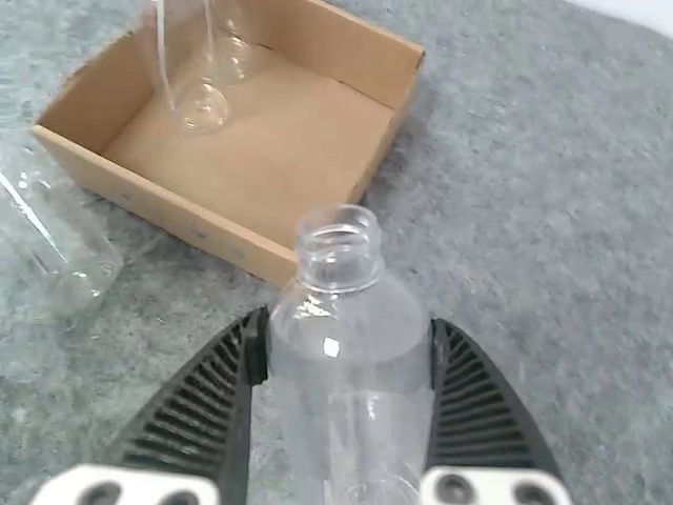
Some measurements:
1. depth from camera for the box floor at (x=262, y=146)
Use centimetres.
Maybe 30.9 centimetres.
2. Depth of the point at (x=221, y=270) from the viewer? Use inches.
Its depth is about 10.8 inches.
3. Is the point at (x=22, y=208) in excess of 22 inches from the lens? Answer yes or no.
no
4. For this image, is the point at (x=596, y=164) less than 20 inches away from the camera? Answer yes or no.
yes
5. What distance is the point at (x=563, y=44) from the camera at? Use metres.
Depth: 0.385 metres.
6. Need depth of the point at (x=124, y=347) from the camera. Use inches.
About 9.8 inches from the camera.
